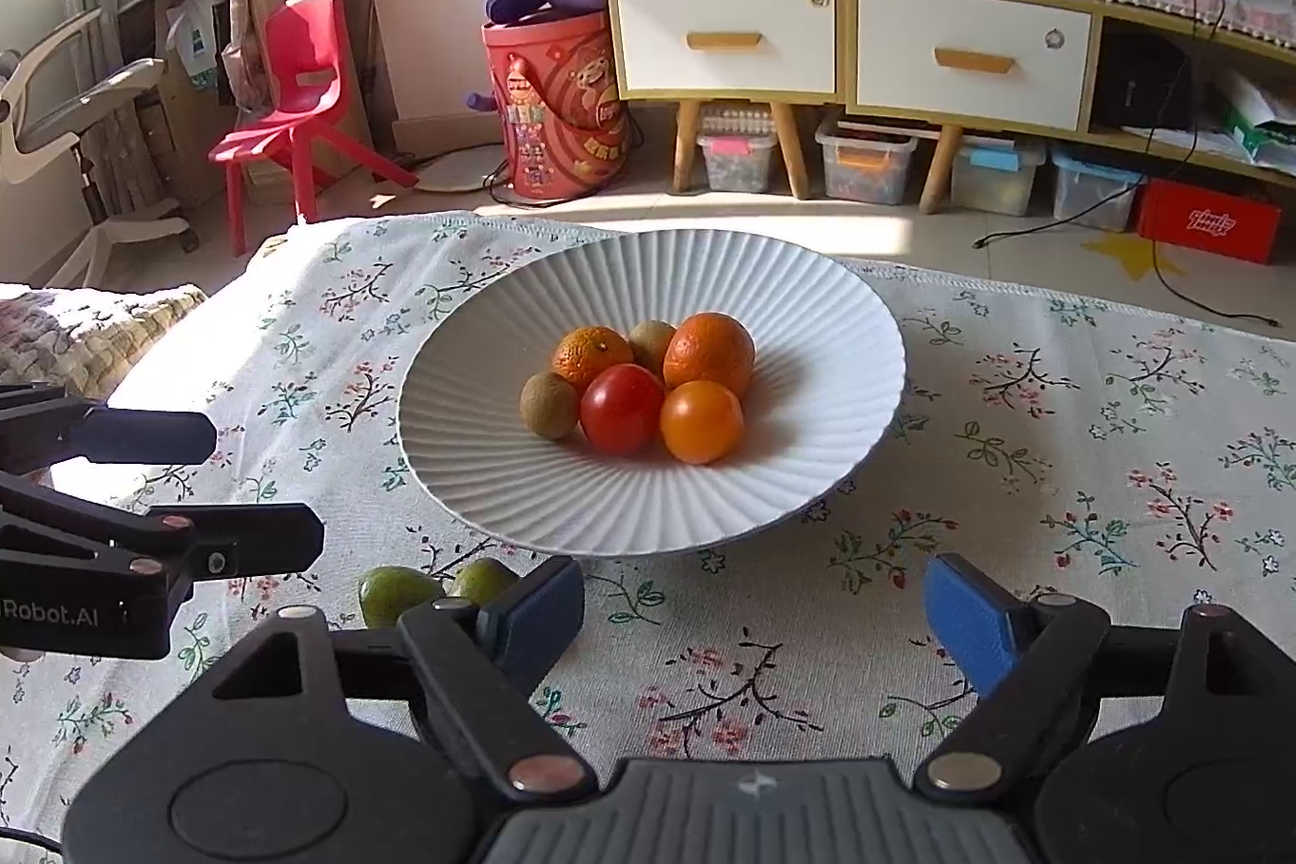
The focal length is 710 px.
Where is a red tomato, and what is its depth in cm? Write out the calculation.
Position in the image: (623, 410)
Edge pixels: (612, 454), (629, 363)
Apparent span = sqrt((629 - 612)**2 + (454 - 363)**2) = 93 px
True span ~ 3.7 cm
Depth = focal length * true span / apparent span = 710 * 3.7 / 93 = 28.2 cm
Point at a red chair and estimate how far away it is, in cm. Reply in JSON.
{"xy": [294, 89], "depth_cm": 120.7}
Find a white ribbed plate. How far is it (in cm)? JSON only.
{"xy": [837, 346], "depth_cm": 29.8}
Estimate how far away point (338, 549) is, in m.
0.25
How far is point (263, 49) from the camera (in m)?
1.16
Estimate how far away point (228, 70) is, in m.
1.14
